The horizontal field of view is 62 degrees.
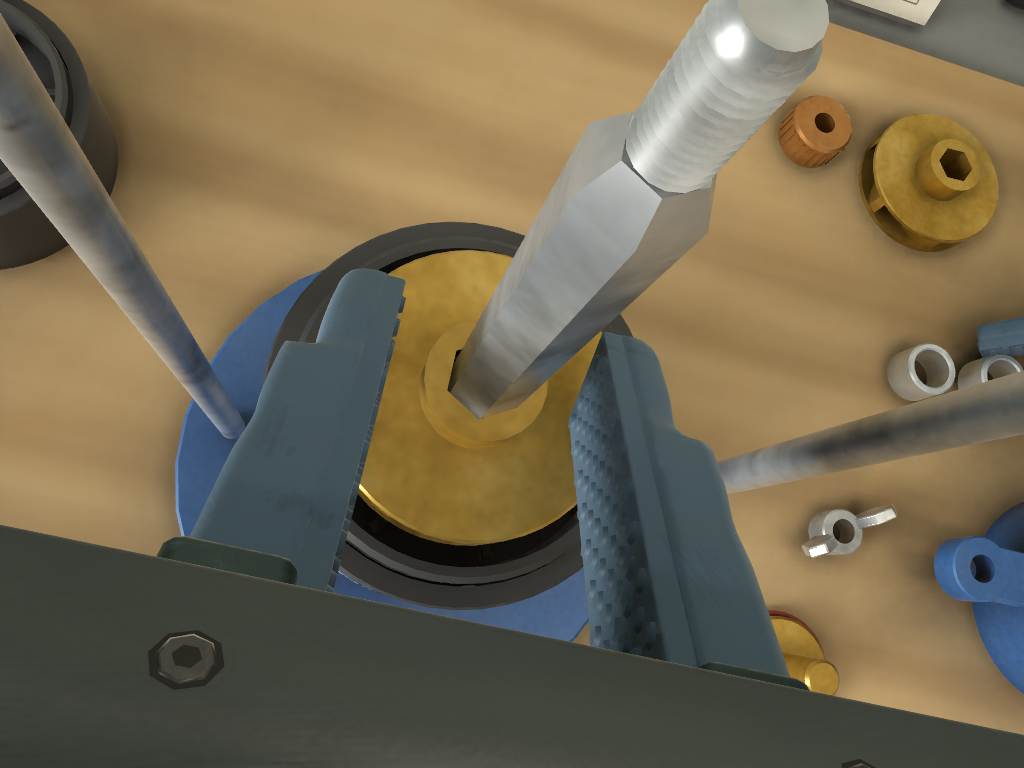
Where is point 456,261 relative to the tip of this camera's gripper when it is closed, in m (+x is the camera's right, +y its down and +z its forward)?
(-0.007, -0.018, 0.011)

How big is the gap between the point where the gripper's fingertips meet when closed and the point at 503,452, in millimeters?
19

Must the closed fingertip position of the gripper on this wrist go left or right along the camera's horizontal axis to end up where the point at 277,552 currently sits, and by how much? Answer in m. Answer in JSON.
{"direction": "left", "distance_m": 0.019}

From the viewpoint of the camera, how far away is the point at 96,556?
0.062 m

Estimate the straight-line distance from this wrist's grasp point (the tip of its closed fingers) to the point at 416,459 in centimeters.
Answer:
2.4

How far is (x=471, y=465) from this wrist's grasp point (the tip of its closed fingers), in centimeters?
2.1

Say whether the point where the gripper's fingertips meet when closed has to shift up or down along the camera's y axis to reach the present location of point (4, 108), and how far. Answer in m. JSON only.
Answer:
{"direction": "up", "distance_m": 0.020}

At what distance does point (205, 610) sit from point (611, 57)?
0.322m

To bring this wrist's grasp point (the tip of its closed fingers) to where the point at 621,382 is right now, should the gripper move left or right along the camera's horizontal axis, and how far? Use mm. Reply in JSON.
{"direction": "right", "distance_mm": 21}

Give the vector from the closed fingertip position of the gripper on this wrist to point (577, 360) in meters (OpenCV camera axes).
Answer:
(0.016, 0.001, 0.012)

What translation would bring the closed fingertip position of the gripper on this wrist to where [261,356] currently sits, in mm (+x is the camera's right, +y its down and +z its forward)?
(-77, -3, 123)

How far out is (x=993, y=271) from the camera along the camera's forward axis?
1.165 ft

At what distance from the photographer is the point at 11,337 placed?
27.3cm

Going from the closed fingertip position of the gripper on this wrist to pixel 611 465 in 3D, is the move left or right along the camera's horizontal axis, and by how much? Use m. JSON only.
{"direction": "right", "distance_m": 0.018}

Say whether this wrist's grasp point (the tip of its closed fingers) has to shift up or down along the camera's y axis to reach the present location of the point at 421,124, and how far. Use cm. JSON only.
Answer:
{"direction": "up", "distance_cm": 9.1}

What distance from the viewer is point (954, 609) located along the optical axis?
1.045ft

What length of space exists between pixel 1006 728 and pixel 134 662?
0.346 meters

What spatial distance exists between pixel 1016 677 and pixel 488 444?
0.264 m

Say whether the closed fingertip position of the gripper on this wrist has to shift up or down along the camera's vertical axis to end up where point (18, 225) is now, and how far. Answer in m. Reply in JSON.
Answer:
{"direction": "up", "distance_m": 0.042}

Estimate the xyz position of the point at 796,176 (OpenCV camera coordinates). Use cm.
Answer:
(11.5, -8.4, 34.6)
